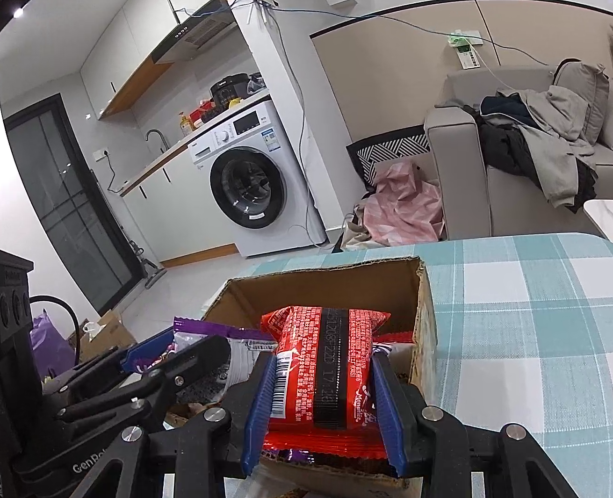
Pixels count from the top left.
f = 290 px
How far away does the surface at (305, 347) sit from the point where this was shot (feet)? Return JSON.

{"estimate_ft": 0.4}

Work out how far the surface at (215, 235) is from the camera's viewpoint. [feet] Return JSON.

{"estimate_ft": 6.8}

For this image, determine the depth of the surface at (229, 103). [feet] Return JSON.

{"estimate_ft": 5.3}

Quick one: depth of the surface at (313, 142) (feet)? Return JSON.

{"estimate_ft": 4.7}

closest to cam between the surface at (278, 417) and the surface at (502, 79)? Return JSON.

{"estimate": "surface at (278, 417)"}

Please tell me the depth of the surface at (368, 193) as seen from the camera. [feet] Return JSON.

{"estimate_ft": 6.0}

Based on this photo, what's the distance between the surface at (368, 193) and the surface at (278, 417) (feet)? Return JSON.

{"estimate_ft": 6.0}

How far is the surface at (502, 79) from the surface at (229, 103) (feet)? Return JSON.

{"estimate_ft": 5.3}

